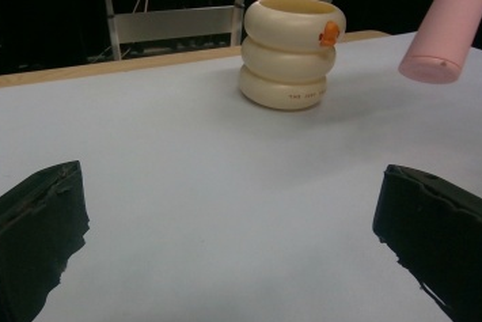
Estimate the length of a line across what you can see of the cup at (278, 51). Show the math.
Physical size ≈ 9.9 cm
Opposite edges: (241, 47), (335, 59)
Size in the image = √((335 - 241)² + (59 - 47)²) = 95 px
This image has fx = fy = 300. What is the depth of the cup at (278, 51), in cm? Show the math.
Depth = focal length · physical size / size in the image = 300 · 9.9 / 95 = 31.3 cm
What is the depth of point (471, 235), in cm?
6.2
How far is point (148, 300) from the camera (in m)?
0.16
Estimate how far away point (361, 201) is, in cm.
22.6
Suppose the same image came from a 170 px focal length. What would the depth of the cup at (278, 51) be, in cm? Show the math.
Depth = focal length · physical size / size in the image = 170 · 9.9 / 95 = 17.7 cm
